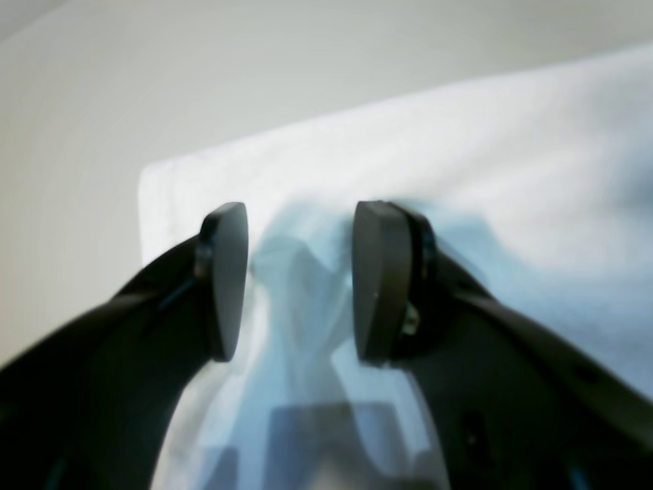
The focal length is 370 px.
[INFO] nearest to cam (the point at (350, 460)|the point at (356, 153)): The point at (350, 460).
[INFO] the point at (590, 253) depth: 11.6 centimetres.
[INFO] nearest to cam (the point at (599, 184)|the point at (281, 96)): The point at (599, 184).
